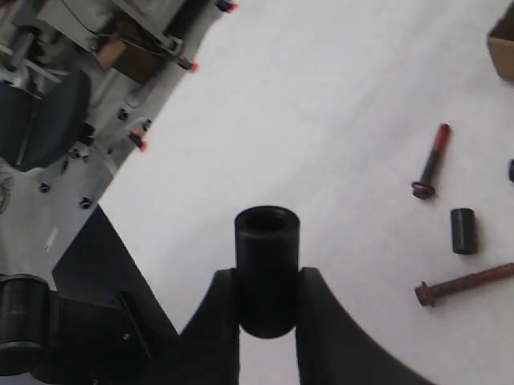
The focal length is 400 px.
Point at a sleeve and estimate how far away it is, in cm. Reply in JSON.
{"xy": [267, 241], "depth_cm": 9.9}
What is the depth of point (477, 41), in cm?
34.9
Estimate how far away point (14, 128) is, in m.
1.852
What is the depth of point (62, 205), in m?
2.543
